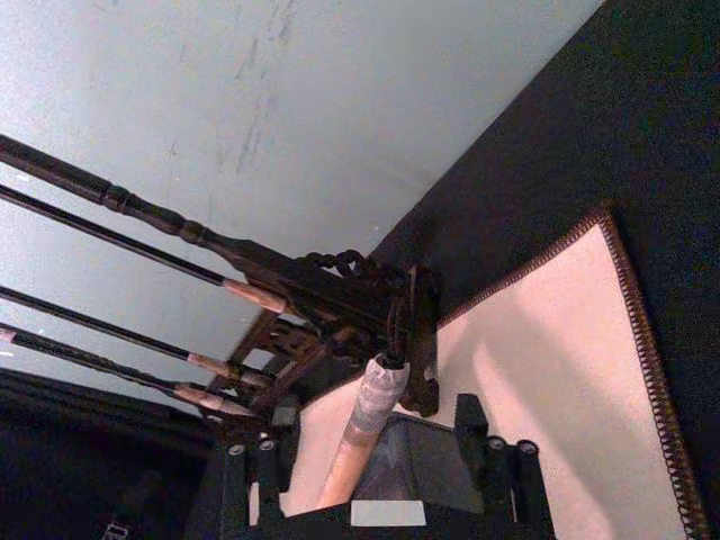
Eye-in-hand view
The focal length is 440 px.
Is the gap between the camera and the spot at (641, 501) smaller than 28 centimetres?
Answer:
Yes
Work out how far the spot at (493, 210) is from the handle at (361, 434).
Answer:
That's roughly 177 millimetres.
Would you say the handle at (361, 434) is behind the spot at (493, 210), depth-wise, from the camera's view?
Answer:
No
